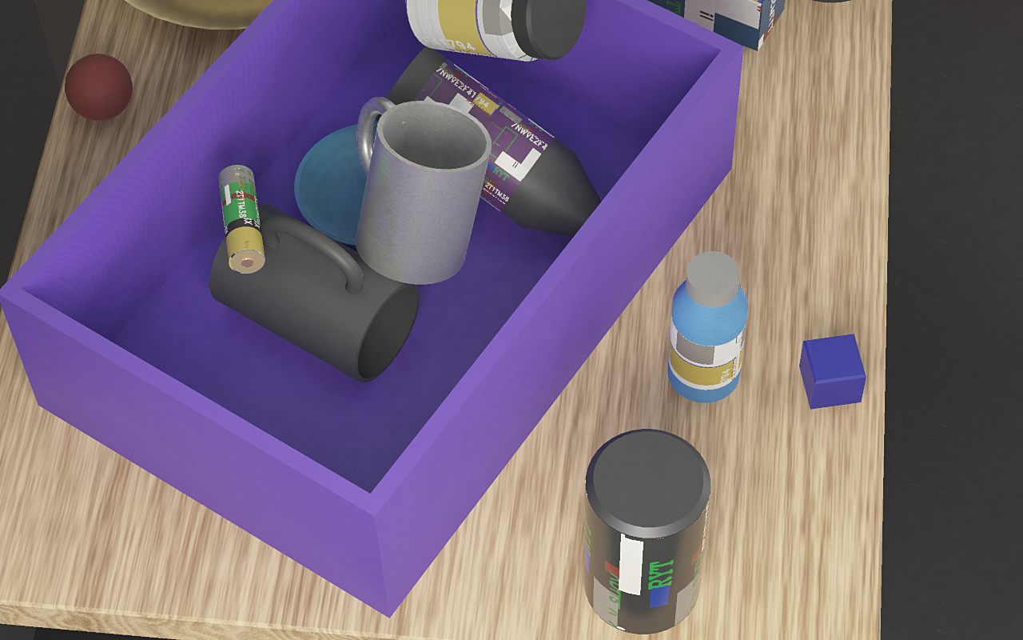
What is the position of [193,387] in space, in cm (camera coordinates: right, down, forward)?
(-19.2, 4.1, 136.5)

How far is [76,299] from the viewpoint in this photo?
1324mm

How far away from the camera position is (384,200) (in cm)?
130.2

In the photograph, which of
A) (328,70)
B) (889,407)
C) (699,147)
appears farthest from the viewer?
(889,407)

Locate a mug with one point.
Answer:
(320, 297)

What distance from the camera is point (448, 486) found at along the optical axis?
1262mm

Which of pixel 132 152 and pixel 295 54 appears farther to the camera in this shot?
pixel 295 54

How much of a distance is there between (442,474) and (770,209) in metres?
0.32

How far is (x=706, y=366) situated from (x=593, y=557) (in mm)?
156

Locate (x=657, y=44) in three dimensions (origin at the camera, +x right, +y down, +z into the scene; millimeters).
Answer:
(89, -168, 1383)

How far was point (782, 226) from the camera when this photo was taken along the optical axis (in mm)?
1426

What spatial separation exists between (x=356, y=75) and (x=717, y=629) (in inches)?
18.07

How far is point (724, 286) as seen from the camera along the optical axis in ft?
4.18

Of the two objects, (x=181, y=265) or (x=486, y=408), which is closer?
(x=486, y=408)

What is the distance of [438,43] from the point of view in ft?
4.51

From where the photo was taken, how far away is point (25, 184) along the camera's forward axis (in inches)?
77.84

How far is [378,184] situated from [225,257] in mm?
111

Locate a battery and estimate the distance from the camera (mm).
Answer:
(241, 219), 1313 mm

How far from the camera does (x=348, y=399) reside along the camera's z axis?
1.36 meters
